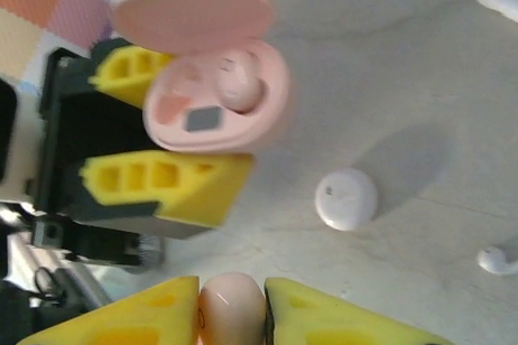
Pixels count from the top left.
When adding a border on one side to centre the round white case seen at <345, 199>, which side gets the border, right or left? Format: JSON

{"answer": "right"}

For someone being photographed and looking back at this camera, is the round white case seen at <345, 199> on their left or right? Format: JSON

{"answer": "left"}

